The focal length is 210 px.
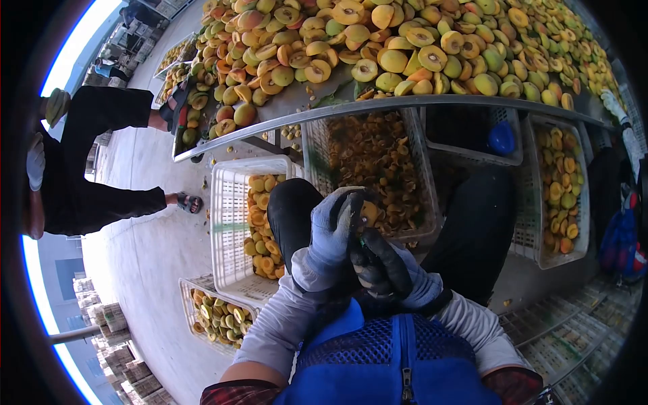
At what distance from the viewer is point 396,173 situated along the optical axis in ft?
2.244

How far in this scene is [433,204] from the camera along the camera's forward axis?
51.3 cm

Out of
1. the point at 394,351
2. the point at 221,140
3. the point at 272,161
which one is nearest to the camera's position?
the point at 394,351

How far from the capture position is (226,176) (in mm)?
776

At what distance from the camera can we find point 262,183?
866 mm

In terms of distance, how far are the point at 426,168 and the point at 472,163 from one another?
0.244m

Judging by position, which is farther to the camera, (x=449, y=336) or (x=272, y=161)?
(x=272, y=161)

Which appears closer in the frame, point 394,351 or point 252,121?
point 394,351

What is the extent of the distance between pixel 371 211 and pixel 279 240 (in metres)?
0.231

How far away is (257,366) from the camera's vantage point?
0.680 feet

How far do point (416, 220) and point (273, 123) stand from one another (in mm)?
546

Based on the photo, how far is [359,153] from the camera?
789 millimetres

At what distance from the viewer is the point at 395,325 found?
22.3 centimetres

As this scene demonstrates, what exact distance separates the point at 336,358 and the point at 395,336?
0.255 feet

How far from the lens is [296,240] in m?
0.417

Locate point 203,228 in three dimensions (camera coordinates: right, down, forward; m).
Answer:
(-0.849, 0.144, 1.095)

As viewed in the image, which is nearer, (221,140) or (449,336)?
(449,336)

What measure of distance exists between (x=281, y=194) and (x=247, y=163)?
0.353 m

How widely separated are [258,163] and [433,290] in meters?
0.661

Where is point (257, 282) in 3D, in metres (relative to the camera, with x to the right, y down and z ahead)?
(-0.368, 0.347, 0.843)

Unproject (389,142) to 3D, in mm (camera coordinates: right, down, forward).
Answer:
(199, -248, 766)

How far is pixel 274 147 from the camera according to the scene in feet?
2.612

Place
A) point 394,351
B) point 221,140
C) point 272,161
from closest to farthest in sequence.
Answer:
point 394,351 < point 221,140 < point 272,161
